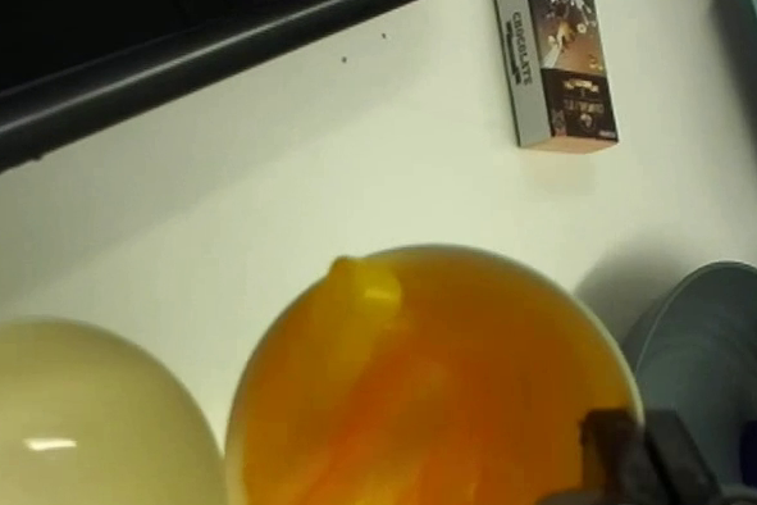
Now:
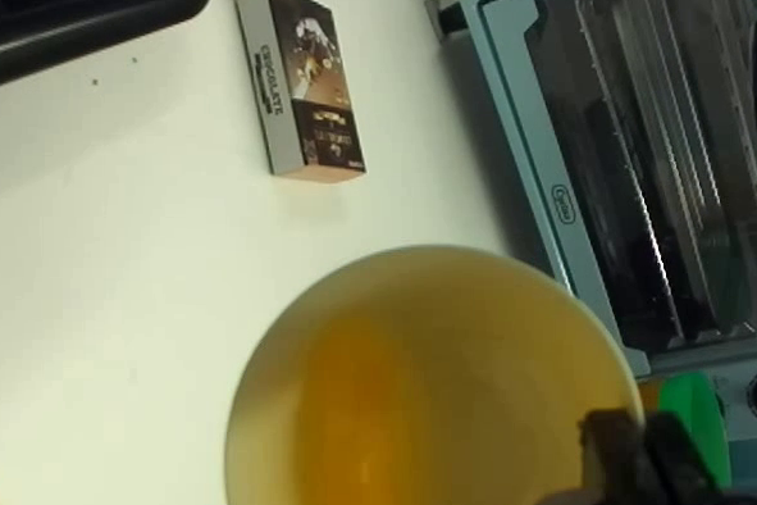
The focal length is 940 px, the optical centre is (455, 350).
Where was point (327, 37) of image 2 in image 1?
[583, 0]
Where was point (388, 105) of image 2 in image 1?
[650, 71]
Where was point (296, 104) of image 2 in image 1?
[546, 73]
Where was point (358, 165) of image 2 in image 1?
[609, 135]
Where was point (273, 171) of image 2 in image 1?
[519, 143]
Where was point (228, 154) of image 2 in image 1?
[475, 127]
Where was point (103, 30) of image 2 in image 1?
[348, 7]
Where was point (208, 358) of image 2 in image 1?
hidden
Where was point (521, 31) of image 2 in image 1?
out of view
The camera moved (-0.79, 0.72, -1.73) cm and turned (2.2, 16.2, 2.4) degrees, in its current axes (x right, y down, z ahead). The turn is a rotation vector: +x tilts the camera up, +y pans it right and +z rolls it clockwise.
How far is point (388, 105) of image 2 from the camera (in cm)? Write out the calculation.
In image 1: (650, 71)
Lens distortion: small
Corrected for the turn = (650, 71) rotated by (-2.2, -16.2, -2.4) degrees = (370, 112)
Shift in x = 370 − 388 = -18 px
Pixels from centre = 370 − 455 = -85 px
Depth = (focal length × move right − pixels from centre × move ahead) / shift = (940 × (-0.79) − (-85) × (-1.73)) / (-18) = (-742.6 − 147.05) / (-18) = -889.65 / (-18) = 49.4 cm
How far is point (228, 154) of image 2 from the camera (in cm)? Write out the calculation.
In image 1: (475, 127)
Lens distortion: small
Corrected for the turn = (475, 127) rotated by (-2.2, -16.2, -2.4) degrees = (195, 163)
Shift in x = 195 − 228 = -33 px
Pixels from centre = 195 − 455 = -260 px
Depth = (focal length × move right − pixels from centre × move ahead) / shift = (940 × (-0.79) − (-260) × (-1.73)) / (-33) = (-742.6 − 449.8) / (-33) = -1192.4 / (-33) = 36.1 cm
